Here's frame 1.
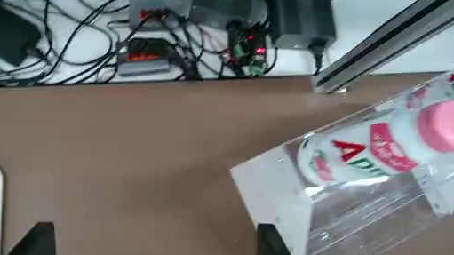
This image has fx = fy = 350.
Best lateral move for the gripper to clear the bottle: left.
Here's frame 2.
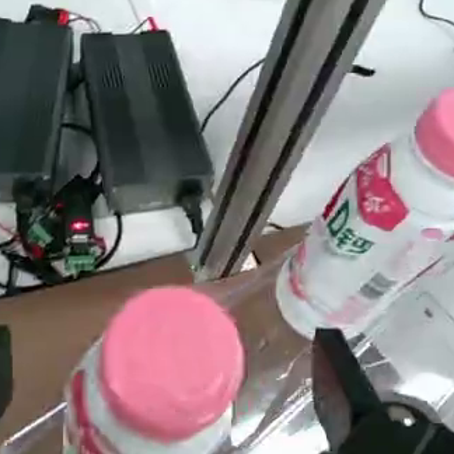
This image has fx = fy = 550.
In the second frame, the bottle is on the left.
